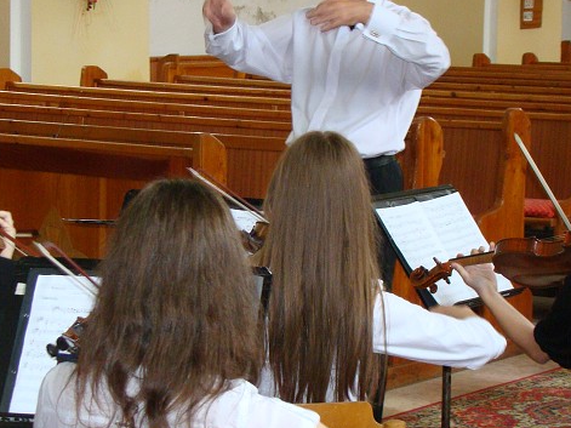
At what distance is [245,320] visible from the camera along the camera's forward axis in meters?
1.69

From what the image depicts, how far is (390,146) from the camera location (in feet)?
12.5

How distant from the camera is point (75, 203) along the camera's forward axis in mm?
4404

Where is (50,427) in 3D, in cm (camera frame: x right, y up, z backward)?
(-31, -29, -170)

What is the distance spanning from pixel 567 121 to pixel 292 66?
210 cm

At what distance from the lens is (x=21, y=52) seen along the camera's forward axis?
8.36 m

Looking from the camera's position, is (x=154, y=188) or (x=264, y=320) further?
(x=264, y=320)

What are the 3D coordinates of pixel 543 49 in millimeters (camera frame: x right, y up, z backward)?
(2556, 1632, -12586)

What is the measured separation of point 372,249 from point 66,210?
2.33 metres

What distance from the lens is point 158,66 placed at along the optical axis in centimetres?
1009

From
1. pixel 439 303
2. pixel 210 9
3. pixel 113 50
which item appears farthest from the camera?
pixel 113 50

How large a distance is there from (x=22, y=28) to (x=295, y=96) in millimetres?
4793

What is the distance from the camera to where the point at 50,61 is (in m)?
8.46

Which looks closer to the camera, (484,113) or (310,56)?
(310,56)

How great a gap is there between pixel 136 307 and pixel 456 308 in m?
0.96

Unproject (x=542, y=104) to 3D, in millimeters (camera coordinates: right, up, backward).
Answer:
(1204, 511, -5951)

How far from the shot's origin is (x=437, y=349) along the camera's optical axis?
2336 millimetres

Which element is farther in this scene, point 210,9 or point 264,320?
point 210,9

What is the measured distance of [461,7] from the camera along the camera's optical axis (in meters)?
11.8

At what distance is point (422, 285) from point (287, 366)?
1.66ft

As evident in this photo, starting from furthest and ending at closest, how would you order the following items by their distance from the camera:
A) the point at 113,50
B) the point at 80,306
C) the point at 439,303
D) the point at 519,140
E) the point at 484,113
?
the point at 113,50, the point at 484,113, the point at 519,140, the point at 439,303, the point at 80,306

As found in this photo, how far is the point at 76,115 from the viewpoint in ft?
17.0

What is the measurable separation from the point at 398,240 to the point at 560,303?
39 cm
